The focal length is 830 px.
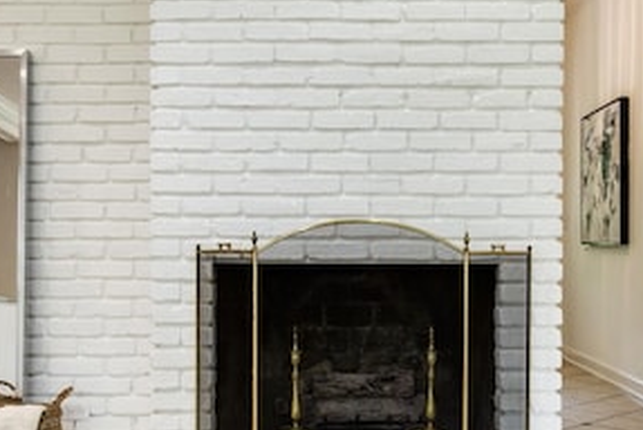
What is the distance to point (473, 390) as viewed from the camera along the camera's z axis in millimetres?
2763

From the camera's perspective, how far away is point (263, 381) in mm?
2777

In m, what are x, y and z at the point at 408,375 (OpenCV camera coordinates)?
(0.30, 0.54, 2.76)

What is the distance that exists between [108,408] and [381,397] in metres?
1.04

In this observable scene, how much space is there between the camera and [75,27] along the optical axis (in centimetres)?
314

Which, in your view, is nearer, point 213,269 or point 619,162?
point 213,269

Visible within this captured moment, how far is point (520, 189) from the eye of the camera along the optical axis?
8.97ft

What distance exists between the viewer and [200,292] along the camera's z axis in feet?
8.94

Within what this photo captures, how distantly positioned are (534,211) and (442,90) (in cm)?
50

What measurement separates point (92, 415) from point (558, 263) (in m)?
1.77

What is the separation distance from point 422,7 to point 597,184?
300 cm

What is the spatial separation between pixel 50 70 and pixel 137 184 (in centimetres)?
53

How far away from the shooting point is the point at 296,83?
2794 millimetres

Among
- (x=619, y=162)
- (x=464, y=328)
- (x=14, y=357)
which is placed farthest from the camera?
(x=619, y=162)

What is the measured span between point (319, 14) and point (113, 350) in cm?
142

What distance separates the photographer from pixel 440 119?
2.76 m

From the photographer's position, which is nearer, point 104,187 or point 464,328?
point 464,328

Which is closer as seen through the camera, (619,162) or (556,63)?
(556,63)

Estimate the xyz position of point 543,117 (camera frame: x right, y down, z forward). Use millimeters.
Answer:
(736, -321, 2732)

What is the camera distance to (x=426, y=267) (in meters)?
2.73

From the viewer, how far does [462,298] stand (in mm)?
2699

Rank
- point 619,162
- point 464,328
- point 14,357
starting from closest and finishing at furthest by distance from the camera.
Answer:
point 464,328 < point 14,357 < point 619,162

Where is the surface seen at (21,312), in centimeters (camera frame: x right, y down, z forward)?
(-108, 36, 306)
